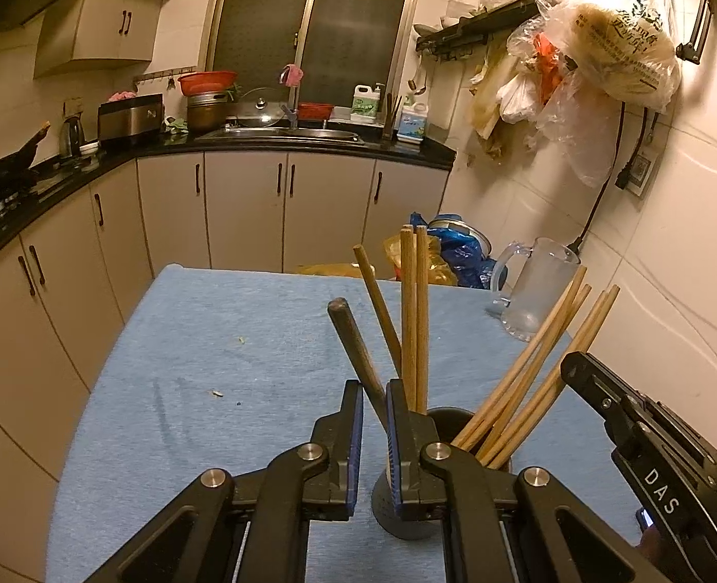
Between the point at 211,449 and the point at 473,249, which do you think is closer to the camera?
the point at 211,449

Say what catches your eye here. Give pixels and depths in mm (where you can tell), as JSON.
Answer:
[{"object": "sink", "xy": [286, 132]}, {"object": "table", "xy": [199, 356], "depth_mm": 329}, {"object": "holder", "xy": [410, 528], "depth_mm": 186}]

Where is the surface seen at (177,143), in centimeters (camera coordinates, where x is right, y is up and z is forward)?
(-79.3, 65.0, 111.1)

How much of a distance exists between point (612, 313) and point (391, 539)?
59.2 cm

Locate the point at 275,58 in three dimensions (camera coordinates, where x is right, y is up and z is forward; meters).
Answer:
(-0.486, 1.322, 1.403)

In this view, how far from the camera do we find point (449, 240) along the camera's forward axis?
88.4cm

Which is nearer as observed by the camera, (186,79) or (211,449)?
(211,449)

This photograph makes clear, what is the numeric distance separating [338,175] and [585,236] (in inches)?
38.57

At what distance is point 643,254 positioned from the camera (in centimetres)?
41.5

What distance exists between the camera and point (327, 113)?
156.7 centimetres

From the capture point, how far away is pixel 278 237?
1401mm

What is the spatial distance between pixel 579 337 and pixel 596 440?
10.62 inches

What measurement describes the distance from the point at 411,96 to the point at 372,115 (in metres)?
0.249

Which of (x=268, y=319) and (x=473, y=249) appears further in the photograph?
(x=473, y=249)

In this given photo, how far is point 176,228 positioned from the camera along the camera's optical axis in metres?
1.297

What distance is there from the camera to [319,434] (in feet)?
0.293

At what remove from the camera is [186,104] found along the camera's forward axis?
135.9 cm

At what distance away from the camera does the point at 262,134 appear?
4.326 feet
